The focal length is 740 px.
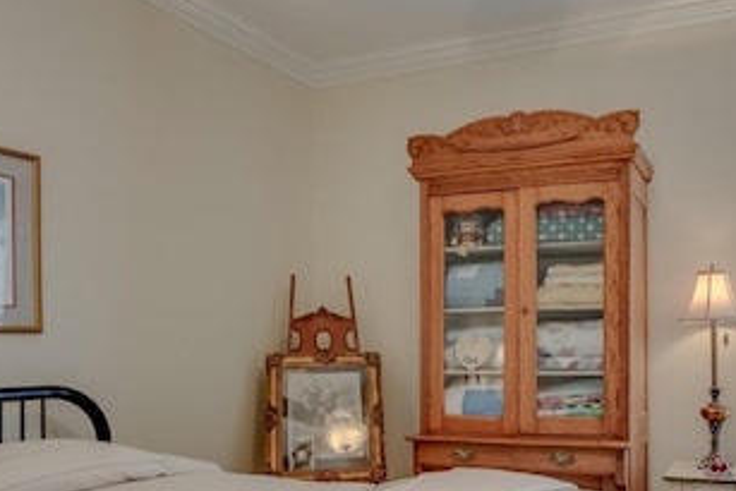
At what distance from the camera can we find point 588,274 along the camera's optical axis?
3.17 m

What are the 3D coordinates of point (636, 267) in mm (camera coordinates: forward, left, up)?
(3188, -1201, -87)

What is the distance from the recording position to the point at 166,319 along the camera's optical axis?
11.5 ft

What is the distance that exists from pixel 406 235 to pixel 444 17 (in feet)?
3.61

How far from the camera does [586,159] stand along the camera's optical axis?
3.15m

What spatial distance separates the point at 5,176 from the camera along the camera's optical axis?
3.00m

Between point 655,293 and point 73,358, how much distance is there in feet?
8.14

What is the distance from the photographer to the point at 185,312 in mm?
3599

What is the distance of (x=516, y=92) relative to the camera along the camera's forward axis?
3.83 m

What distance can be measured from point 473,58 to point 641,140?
100 centimetres

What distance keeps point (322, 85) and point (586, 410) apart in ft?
7.98

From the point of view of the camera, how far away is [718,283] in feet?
9.61

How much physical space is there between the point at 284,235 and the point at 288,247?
0.07 meters

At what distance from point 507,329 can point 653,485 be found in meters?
1.04

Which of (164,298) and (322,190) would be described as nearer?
(164,298)

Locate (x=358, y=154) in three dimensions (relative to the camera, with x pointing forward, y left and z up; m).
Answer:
(4.32, 0.03, 0.49)

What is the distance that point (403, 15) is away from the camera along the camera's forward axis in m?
3.77

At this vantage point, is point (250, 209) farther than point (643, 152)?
Yes

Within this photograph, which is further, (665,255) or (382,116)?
(382,116)

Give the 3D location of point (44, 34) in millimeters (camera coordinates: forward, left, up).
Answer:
(3192, 1154, 752)

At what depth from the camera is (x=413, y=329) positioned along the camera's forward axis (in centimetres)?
397
